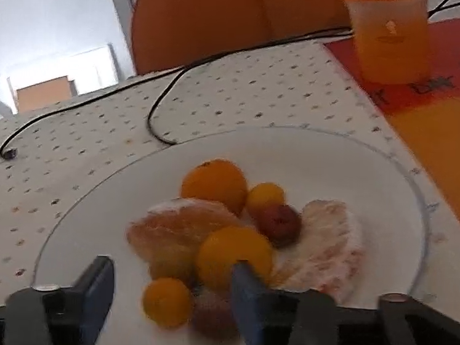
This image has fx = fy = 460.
- If the camera may only move in a straight line, which of the small orange fruit located at (x=168, y=301) or the orange-lidded plastic jar is the longer trip to bump?
- the orange-lidded plastic jar
- If the photo were cut vertically halfway between the orange-lidded plastic jar and the small orange fruit located at (x=168, y=301), would the small orange fruit located at (x=168, y=301) be on the left or right piece?
- left
- To protect a centred gripper from the orange-lidded plastic jar, on which side should a bumper pad go, right or left?
- right
- Starting at the small orange fruit located at (x=168, y=301) in the picture, which direction, right or left, leads horizontally to the little dark red fruit located at (x=281, y=223)?
- right
- If an object at the centre and the round white plate located at (x=373, y=183) were listed from right to left, would the round white plate located at (x=373, y=183) be listed before or after the centre object?
- before
- Counting pixel rows from the top of the image, which of the orange-lidded plastic jar or the small orange fruit located at (x=168, y=301) has the higher row index?
- the small orange fruit
